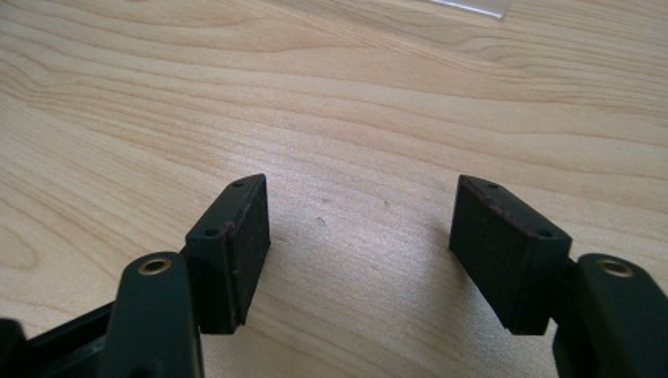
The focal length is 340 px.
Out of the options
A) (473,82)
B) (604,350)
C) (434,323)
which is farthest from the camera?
(473,82)

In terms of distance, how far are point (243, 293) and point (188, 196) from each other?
0.062 meters

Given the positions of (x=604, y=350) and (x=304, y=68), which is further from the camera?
(x=304, y=68)

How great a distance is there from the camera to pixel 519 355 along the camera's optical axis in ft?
0.316

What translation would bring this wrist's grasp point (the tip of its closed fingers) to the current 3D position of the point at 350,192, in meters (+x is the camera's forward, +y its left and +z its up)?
(0.009, 0.003, 0.005)

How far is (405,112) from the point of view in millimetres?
138

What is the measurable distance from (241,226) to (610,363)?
6.6 cm

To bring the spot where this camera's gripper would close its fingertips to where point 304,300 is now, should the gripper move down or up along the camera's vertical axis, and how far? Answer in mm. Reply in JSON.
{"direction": "down", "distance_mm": 27}

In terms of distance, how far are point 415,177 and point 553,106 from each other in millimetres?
69

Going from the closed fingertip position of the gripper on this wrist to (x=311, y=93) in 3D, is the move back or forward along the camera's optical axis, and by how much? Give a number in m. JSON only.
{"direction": "forward", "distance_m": 0.031}

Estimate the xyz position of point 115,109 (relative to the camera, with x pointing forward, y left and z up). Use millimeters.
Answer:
(141, 90, 33)

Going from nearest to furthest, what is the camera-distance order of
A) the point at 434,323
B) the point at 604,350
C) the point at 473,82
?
1. the point at 604,350
2. the point at 434,323
3. the point at 473,82

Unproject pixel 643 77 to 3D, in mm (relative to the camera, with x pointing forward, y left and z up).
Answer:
(146, -133, 48)

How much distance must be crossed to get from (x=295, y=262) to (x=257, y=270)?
2.6 centimetres

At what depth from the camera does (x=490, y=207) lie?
79mm

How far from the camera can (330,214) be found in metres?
0.118

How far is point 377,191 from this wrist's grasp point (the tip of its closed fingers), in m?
0.013

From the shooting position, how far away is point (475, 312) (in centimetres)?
10.2

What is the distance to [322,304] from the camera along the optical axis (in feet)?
0.340

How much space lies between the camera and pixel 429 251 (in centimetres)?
11.1

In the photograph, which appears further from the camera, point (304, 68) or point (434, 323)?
point (304, 68)

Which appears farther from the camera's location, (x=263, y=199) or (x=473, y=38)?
(x=473, y=38)

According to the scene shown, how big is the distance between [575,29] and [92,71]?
0.224 metres

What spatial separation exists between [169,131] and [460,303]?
123 millimetres

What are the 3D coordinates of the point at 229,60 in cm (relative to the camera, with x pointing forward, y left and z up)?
(15.3, 4.7, 5.7)

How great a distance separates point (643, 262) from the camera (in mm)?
109

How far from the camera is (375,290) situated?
105 millimetres
